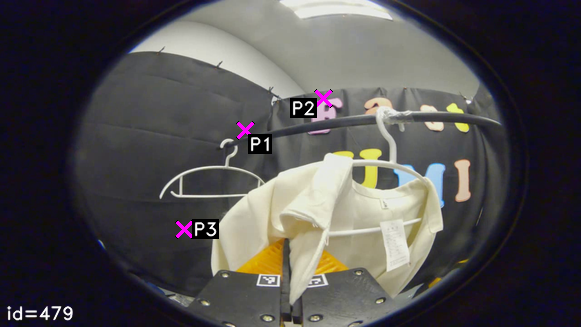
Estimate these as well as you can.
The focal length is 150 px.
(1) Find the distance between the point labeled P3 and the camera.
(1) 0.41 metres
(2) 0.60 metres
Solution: 2
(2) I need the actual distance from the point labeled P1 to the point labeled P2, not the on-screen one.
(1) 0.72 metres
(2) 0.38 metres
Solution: 1
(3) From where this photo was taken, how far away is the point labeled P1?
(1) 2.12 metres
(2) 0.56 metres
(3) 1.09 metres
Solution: 3
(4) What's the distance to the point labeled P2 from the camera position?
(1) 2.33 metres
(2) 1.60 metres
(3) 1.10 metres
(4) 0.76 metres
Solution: 3
